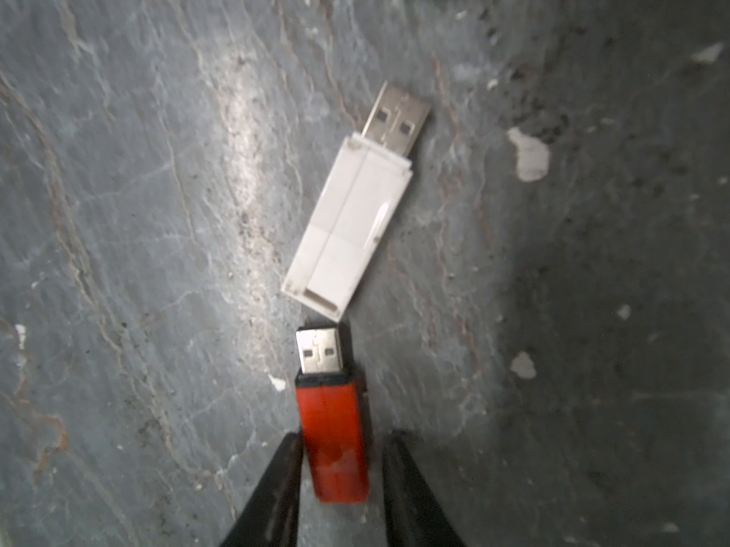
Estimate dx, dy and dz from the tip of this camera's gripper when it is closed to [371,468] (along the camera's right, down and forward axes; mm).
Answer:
(7, 9, 6)

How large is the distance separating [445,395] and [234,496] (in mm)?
83

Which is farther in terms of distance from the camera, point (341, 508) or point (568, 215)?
point (341, 508)

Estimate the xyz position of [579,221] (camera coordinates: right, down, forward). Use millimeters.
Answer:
(53, -12, 81)

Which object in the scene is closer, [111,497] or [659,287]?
[659,287]

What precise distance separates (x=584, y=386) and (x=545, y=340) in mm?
17

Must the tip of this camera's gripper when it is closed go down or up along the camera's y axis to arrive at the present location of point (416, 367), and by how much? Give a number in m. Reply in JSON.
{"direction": "up", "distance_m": 0.025}

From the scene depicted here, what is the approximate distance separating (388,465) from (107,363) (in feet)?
0.317

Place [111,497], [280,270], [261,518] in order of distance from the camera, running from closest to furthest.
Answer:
[261,518], [280,270], [111,497]

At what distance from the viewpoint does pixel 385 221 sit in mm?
75

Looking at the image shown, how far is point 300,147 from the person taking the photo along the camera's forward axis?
0.262ft

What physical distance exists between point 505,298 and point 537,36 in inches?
2.29

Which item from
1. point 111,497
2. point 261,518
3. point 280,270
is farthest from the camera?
point 111,497

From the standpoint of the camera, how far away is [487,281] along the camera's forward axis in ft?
0.280

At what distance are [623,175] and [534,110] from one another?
0.026 metres

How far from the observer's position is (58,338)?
9.7 cm

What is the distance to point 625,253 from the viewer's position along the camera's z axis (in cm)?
8.2

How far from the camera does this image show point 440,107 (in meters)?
0.076

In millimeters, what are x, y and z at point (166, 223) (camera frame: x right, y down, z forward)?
(-58, -14, 86)

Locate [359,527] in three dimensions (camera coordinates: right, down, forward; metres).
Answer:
(-0.002, 0.082, 0.107)

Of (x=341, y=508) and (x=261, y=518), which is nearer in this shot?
(x=261, y=518)

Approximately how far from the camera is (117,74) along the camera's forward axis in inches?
3.08

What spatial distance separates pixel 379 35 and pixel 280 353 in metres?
0.084

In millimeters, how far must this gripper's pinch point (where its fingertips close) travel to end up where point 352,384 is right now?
23

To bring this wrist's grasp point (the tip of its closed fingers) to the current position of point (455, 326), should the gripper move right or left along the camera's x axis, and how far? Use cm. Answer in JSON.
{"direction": "right", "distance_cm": 3.1}

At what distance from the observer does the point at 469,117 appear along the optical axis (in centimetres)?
7.7

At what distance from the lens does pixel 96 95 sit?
0.261 ft
